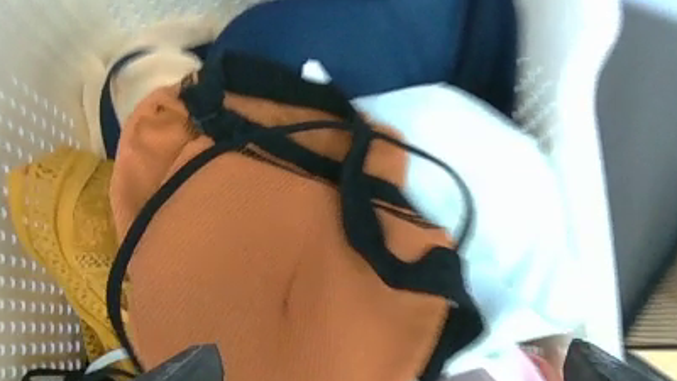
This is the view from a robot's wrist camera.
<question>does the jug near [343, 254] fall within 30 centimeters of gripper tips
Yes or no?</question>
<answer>Not in frame.</answer>
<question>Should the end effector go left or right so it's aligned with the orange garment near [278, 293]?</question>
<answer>Left.</answer>
